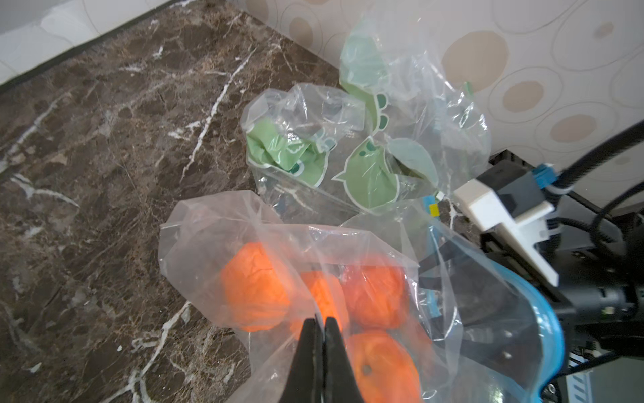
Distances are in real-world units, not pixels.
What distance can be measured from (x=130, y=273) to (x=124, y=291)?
0.016 m

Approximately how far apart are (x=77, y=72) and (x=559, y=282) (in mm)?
580

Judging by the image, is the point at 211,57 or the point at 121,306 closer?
the point at 121,306

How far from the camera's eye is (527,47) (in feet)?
1.221

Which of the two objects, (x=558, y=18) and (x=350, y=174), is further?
(x=558, y=18)

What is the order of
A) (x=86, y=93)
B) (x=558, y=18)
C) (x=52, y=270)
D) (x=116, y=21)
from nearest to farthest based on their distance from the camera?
(x=52, y=270), (x=86, y=93), (x=558, y=18), (x=116, y=21)

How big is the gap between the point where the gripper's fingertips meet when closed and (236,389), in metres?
0.186

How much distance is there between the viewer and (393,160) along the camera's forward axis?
14.60 inches

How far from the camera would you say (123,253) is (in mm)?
236

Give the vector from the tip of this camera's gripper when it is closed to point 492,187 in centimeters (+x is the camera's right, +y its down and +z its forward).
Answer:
(12.9, -6.0, 7.3)

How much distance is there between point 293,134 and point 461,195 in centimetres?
19.3

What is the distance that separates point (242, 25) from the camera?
43.0 cm

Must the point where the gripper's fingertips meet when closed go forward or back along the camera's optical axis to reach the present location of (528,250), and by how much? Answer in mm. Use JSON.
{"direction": "forward", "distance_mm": 85}

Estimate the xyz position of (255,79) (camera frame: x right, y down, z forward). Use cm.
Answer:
(-11.0, -19.4, 38.4)

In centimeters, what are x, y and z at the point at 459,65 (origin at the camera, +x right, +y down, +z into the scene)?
(26.7, -24.0, 42.8)

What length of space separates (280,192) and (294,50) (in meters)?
0.297

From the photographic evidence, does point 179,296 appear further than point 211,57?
No

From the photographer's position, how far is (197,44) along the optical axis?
0.381 metres

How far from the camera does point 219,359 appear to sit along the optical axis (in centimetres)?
22.2

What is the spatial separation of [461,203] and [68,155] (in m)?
0.416

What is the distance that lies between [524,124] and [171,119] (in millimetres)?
637

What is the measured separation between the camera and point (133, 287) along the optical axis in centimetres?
22.6

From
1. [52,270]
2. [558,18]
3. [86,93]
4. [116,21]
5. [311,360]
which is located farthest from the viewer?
[116,21]

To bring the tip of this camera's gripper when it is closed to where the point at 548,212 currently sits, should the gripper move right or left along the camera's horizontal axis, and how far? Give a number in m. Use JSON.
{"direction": "right", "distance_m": 0.167}

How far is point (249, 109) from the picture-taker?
0.900 ft

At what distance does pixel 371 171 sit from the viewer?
1.013 feet

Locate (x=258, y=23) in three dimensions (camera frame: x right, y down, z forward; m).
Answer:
(-0.121, -0.330, 0.447)
